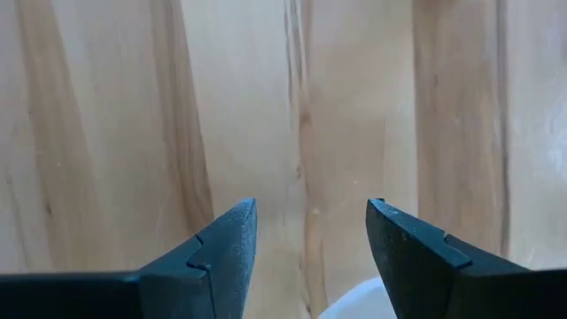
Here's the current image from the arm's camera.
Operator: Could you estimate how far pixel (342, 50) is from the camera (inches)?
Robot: Somewhere near 4.4 in.
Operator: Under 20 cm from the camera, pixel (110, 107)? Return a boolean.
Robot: true
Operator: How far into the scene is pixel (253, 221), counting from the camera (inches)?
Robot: About 3.8 in from the camera.
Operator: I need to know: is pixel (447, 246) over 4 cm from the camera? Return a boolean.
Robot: true
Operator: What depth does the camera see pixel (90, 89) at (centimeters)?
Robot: Roughly 10.6 cm.
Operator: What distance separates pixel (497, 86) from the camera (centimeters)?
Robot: It's roughly 12.1 cm from the lens.
